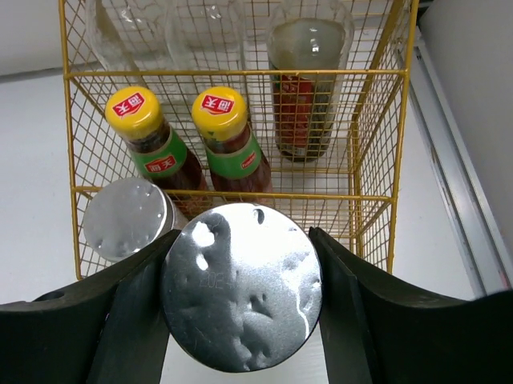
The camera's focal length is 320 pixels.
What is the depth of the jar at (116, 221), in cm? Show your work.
Actual size ≈ 5.9 cm
Opposite edges: (85, 238), (166, 194)
Size in pixels = √((166 − 85)² + (238 − 194)²) = 92 px
Distance from the camera = focal length × actual size ÷ size in pixels = 320 × 5.9 ÷ 92 = 20.5 cm
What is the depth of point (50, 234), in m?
0.407
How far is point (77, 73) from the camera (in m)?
0.236
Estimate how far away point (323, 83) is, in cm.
24.4
